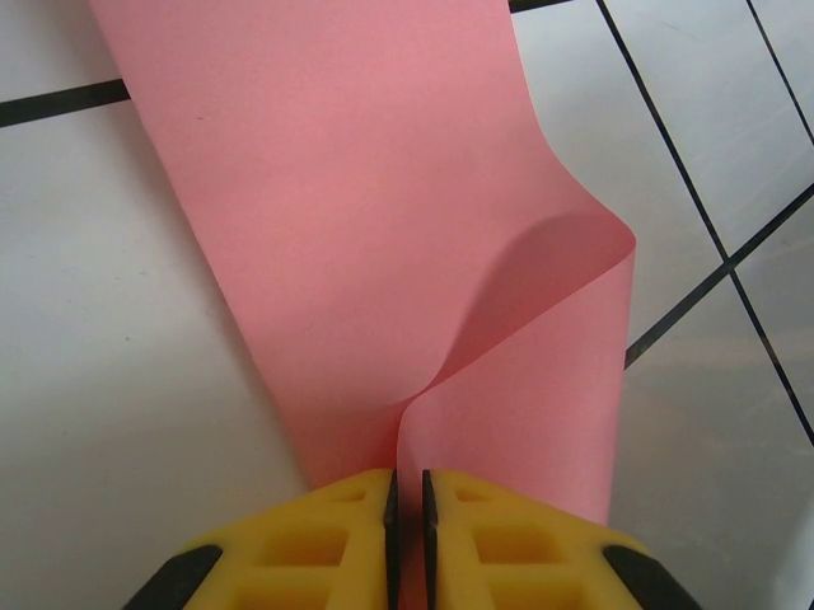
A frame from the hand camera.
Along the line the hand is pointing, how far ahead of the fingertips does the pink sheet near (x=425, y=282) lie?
0.03 m.

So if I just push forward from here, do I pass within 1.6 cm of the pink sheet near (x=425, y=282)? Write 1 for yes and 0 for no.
0

